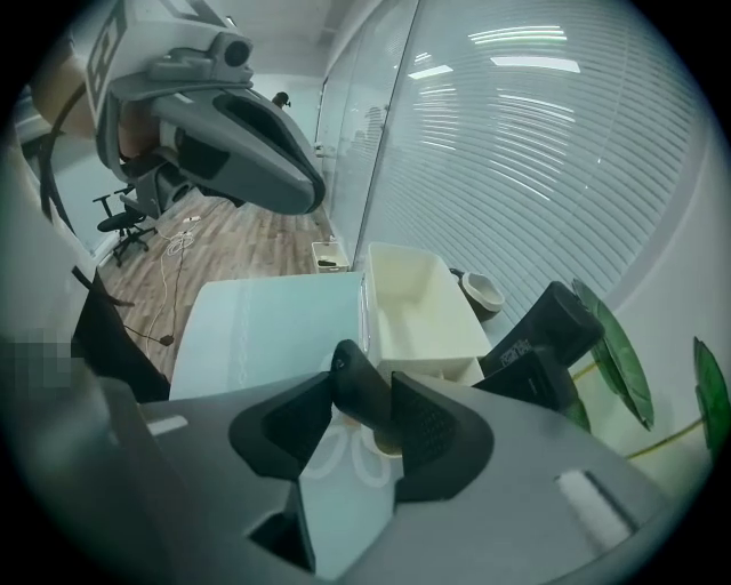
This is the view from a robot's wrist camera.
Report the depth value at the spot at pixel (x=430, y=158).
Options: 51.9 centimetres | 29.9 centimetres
51.9 centimetres
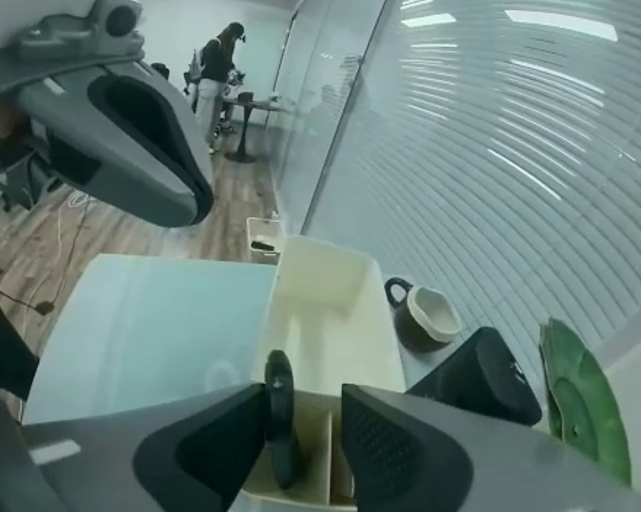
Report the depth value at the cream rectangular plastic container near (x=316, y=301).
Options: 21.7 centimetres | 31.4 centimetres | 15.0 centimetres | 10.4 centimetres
31.4 centimetres
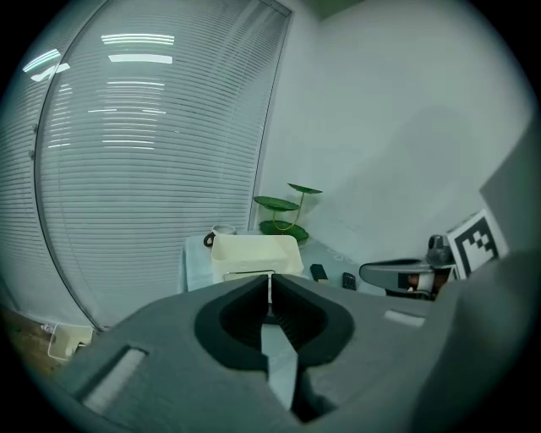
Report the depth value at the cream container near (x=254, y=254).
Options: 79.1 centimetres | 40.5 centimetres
40.5 centimetres
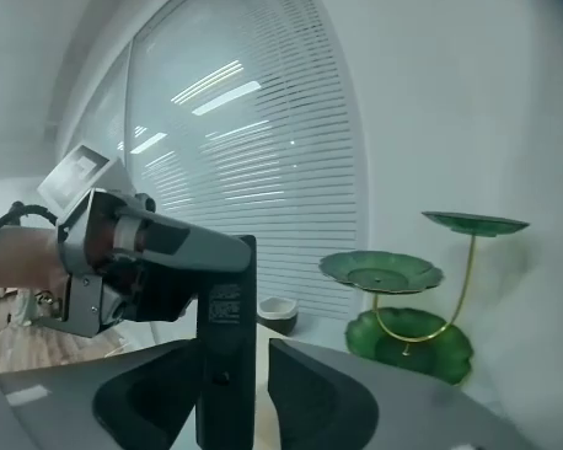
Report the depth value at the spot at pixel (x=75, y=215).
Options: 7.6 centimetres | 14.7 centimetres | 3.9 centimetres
7.6 centimetres
